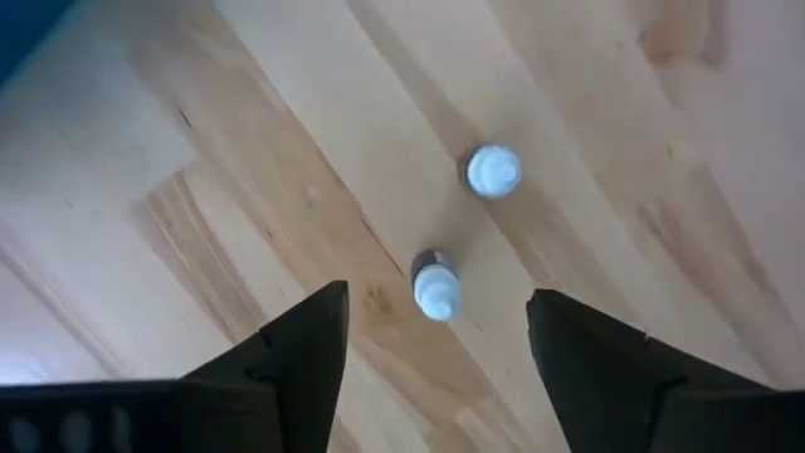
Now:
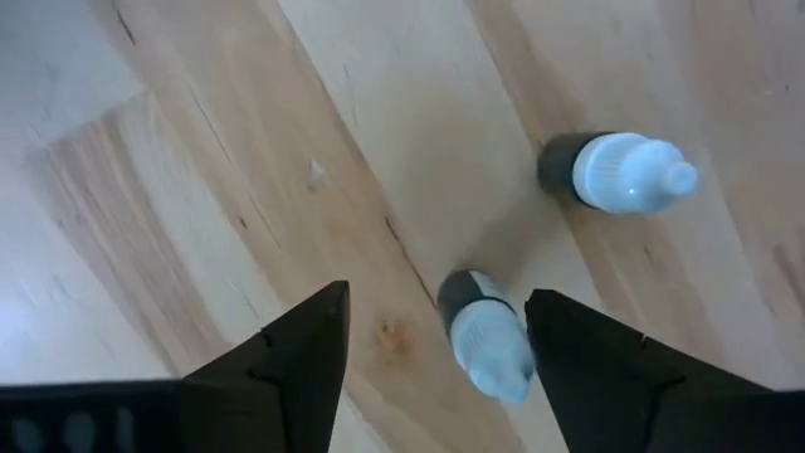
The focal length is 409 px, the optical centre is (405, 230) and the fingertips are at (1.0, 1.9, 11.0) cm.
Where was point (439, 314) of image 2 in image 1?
[409, 283]
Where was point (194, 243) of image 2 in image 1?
[239, 251]
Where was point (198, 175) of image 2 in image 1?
[237, 206]
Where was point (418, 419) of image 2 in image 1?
[404, 359]
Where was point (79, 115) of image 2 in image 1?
[157, 175]
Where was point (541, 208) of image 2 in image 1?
[466, 198]
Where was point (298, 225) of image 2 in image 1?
[305, 231]
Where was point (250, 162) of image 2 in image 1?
[269, 193]
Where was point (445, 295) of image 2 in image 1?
[413, 269]
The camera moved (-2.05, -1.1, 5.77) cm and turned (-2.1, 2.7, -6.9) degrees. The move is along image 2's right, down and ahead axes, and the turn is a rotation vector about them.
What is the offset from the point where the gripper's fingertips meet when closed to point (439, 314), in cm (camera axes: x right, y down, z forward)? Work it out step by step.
Match in image 1: (409, 283)
Lens distortion: small
Without the rotation = (409, 283) rotated by (2.1, -2.7, 6.9) degrees = (384, 267)
Disparity in x = 384 - 439 = -55 px
Pixels from centre = 384 - 405 = -21 px
Depth = (focal length * move right - pixels from centre * move ahead) / disparity = (409 * (-2.05) - (-21) * 5.77) / (-55) = (-838.45 - (-121.17)) / (-55) = -717.28 / (-55) = 13.0 cm
Right of the camera = (x - centre x) * depth / focal length = (439 - 405) * 13.0 / 409 = 1.1 cm
Down from the camera = (y - centre y) * depth / focal length = (314 - 230) * 13.0 / 409 = 2.7 cm
From the fingertips = (right, down, depth) - fingertips = (1.1, 2.7, 13.0) - (1.0, 1.9, 11.0) = (0.1, 0.8, 2.0) cm
Between the fingers? no
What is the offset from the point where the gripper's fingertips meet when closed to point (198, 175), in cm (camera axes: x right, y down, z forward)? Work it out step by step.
Match in image 1: (237, 206)
Lens distortion: small
Without the rotation = (237, 206) rotated by (2.1, -2.7, 6.9) degrees = (219, 169)
Disparity in x = 219 - 198 = 21 px
Pixels from centre = 219 - 405 = -186 px
Depth = (focal length * move right - pixels from centre * move ahead) / disparity = (409 * (-2.05) - (-186) * 5.77) / 21 = (-838.45 - (-1073.22)) / 21 = 234.77 / 21 = 11.2 cm
Right of the camera = (x - centre x) * depth / focal length = (198 - 405) * 11.2 / 409 = -5.7 cm
Down from the camera = (y - centre y) * depth / focal length = (175 - 230) * 11.2 / 409 = -1.5 cm
From the fingertips = (right, down, depth) - fingertips = (-5.7, -1.5, 11.2) - (1.0, 1.9, 11.0) = (-6.7, -3.4, 0.2) cm
Between the fingers? no
